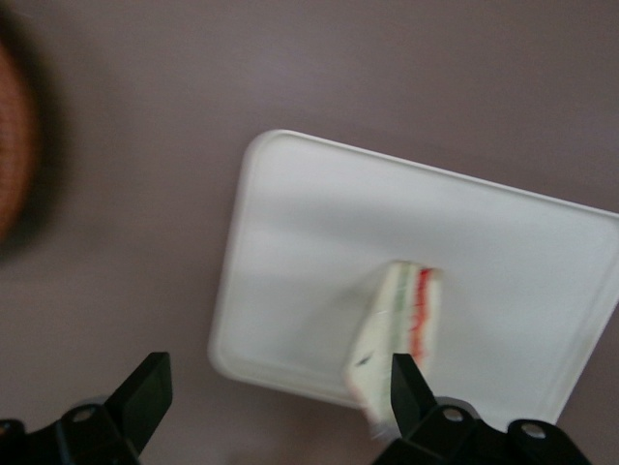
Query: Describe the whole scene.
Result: A white rectangular tray with rounded corners sits on a plain grey-brown surface, with a triangular sandwich at its near edge. Two black gripper fingers reach in from the bottom, and part of a rounded reddish-brown object shows at the left edge. The picture is slightly blurry.
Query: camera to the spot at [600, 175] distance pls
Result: I'd say 0.34 m.
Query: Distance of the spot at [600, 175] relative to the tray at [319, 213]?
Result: ~0.26 m
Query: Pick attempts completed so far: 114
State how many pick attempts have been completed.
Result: 114 pick attempts
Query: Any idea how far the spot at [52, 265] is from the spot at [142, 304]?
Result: Estimated: 0.10 m.
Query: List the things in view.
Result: Tray, sandwich, reddish-brown rounded object, gripper fingers, grey-brown surface
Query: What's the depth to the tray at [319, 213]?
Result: I'd estimate 0.36 m.
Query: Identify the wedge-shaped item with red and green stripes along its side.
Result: It looks like a wrapped triangular sandwich, possibly a toy one.
